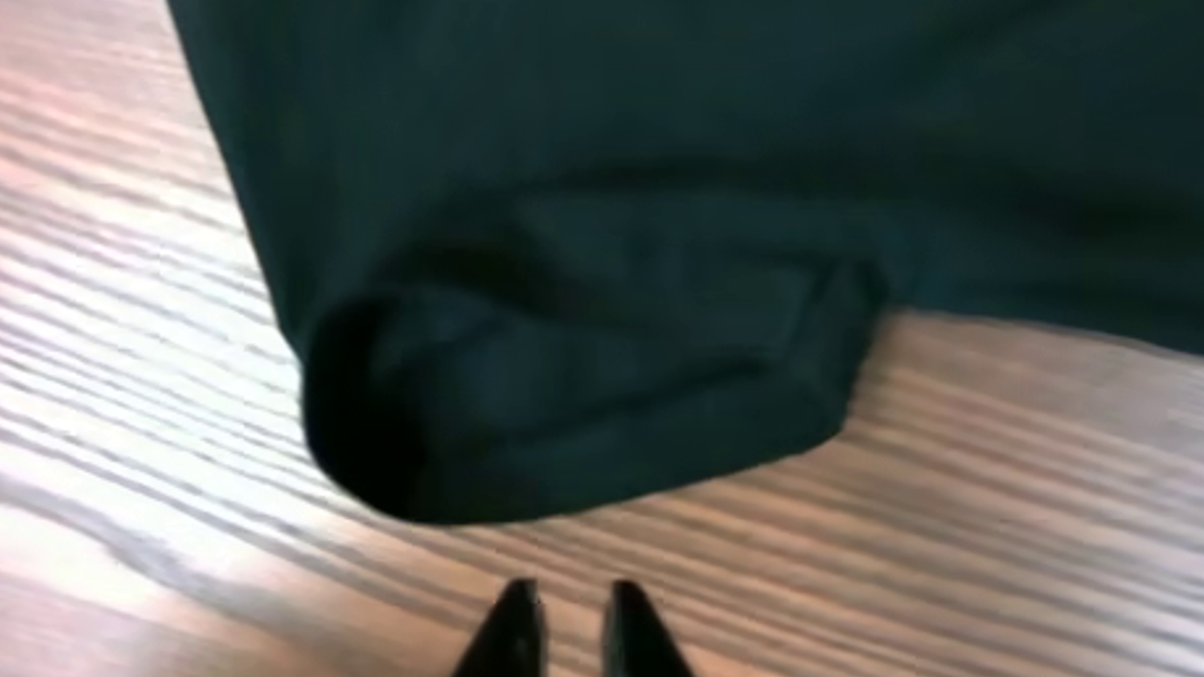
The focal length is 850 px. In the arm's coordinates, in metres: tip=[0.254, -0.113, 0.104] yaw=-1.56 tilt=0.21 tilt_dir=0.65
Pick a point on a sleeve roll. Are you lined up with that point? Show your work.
Sleeve roll: at (581, 373)
Where the gripper would land: (635, 338)
Offset right in the picture ≈ -0.013 m
Offset up in the picture ≈ -0.012 m
Picture right, in the arm's axes = (cos(yaw), sin(yaw)) = (cos(-1.56), sin(-1.56)) = (0.011, -1.000)
Picture up, in the arm's axes = (-sin(yaw), cos(yaw)) = (1.000, 0.011)
Move = offset right × picture right + offset up × picture up = -0.013 × (0.011, -1.000) + (-0.012) × (1.000, 0.011) = (-0.012, 0.013) m
New position = tip + move = (0.254, -0.113) + (-0.012, 0.013) = (0.242, -0.100) m
Length of the move = √((-0.012)² + 0.013²) = 0.018 m
Lined up (within 0.02 m)? 0.018 < 0.02, so yes
